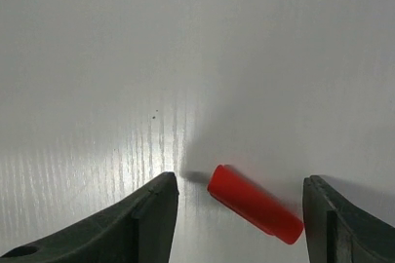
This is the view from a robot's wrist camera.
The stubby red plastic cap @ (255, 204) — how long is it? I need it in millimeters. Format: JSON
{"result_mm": 42}
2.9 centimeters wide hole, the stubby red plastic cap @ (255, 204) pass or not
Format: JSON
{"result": true}
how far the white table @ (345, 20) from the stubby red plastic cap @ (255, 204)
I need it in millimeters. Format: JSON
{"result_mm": 75}
